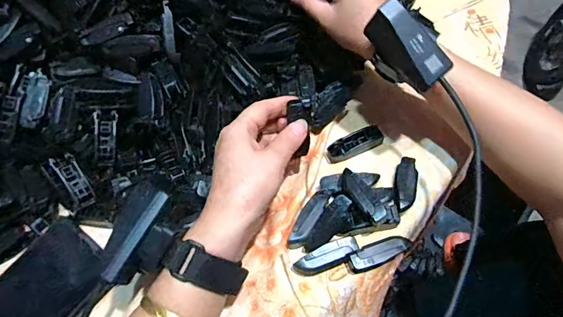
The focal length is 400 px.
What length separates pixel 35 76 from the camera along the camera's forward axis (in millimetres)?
368

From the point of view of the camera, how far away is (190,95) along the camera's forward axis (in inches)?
14.80

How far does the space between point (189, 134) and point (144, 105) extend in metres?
0.05

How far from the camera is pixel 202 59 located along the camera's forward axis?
1.245ft

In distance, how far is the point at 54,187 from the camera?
0.36m

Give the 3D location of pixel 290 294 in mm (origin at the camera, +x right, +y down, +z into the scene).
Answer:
(8, 111, 322)

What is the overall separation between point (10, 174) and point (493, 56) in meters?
0.50

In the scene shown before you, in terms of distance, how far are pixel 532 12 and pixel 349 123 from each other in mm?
1605

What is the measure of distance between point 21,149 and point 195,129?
0.15m

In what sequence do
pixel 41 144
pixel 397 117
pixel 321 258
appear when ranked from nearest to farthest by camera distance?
1. pixel 321 258
2. pixel 41 144
3. pixel 397 117

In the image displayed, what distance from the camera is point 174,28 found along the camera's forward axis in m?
0.38

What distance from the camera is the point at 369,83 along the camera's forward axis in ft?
1.36

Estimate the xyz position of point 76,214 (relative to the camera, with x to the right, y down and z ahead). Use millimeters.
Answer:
(-178, 49, 360)

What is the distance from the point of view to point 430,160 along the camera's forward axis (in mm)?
380

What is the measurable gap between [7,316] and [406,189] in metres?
0.35

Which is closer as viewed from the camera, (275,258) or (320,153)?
(275,258)

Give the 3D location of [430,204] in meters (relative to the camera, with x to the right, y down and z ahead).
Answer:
(0.139, 0.043, 0.363)

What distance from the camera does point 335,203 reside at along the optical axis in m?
0.33

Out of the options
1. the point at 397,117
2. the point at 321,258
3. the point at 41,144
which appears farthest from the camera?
the point at 397,117

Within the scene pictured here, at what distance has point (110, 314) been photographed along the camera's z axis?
0.33 meters

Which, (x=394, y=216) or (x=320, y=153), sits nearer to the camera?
(x=394, y=216)

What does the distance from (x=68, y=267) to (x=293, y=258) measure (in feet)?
0.61

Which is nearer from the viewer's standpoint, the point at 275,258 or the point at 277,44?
the point at 275,258
